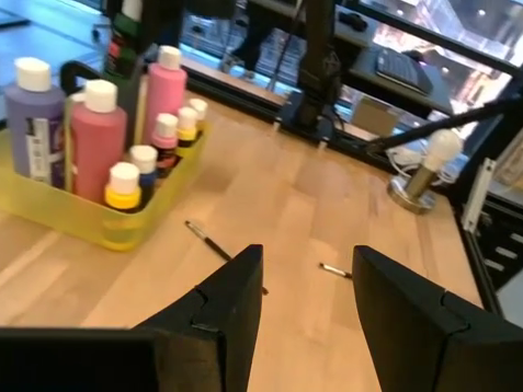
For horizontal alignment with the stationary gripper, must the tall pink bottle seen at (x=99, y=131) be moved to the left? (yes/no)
No.

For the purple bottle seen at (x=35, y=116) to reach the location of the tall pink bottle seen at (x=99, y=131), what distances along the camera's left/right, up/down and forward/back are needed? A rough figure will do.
59 mm to the right, then 14 mm down, then 4 mm forward.

